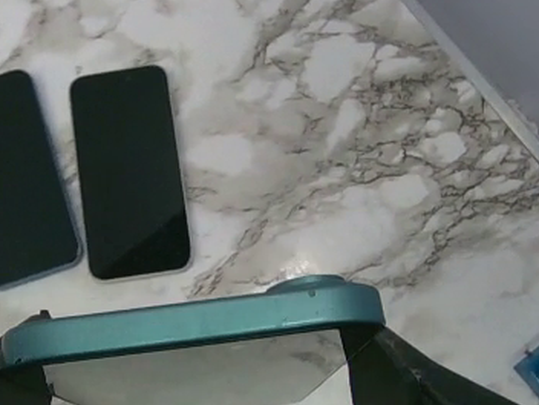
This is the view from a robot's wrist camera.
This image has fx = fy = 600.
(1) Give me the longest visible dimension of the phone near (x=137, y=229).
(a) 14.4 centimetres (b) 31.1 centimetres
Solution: (a) 14.4 centimetres
